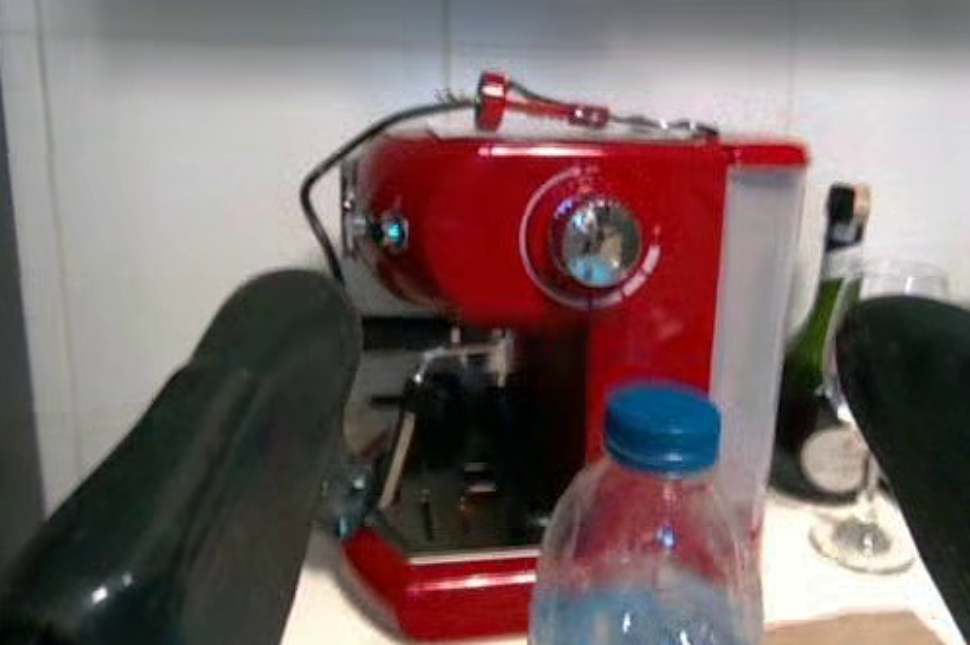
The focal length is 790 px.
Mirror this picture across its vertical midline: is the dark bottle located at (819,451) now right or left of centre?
left
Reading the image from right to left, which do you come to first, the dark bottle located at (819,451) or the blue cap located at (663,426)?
the dark bottle
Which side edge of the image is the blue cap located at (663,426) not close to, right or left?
left
